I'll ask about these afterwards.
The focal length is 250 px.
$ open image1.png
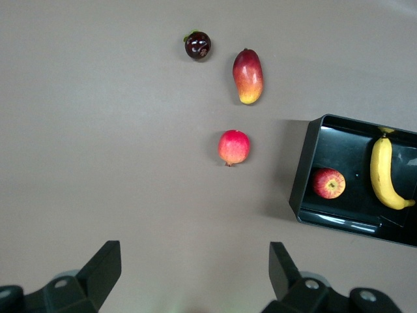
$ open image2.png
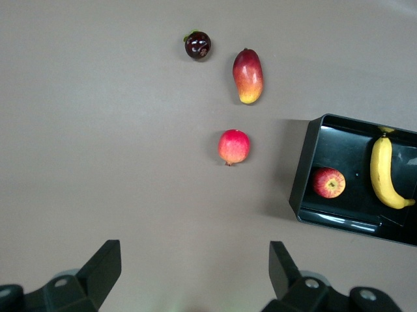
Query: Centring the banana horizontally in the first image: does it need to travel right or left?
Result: Left
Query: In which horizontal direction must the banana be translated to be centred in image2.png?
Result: Left
